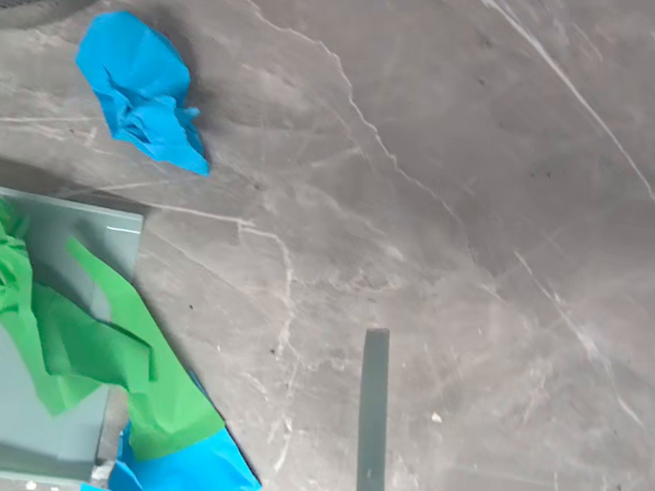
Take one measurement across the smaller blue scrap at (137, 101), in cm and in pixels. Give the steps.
True size ≈ 4.7 cm
Endpoints: (106, 117), (190, 76)
Apparent size = √((190 − 106)² + (117 − 76)²) = 93 px
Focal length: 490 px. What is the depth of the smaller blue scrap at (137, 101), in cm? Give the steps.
Depth = focal length × true size ÷ apparent size = 490 × 4.7 ÷ 93 = 24.8 cm
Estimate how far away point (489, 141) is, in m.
0.293
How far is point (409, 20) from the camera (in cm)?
28.9
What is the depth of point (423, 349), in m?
0.280
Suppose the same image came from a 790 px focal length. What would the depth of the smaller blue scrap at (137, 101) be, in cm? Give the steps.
Depth = focal length × true size ÷ apparent size = 790 × 4.7 ÷ 93 = 39.9 cm
